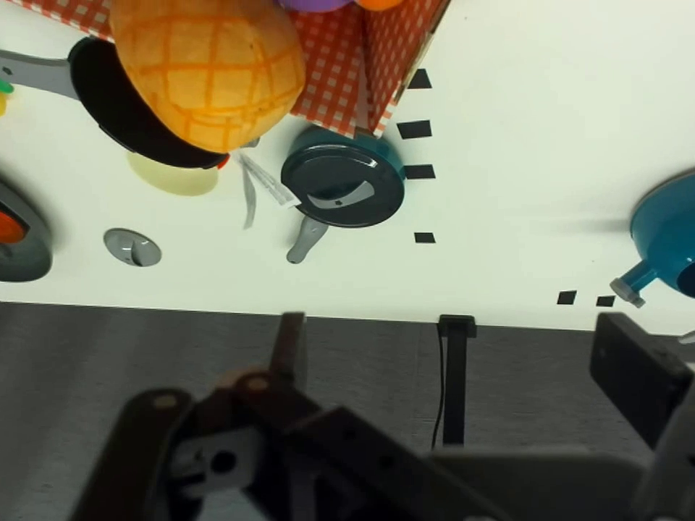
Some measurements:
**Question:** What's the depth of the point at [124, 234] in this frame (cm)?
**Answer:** 64.2

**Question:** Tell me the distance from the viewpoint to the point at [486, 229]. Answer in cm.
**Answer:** 54.8

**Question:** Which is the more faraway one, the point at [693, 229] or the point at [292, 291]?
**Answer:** point at [292, 291]

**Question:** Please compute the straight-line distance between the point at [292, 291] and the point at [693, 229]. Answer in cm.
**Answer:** 46.2

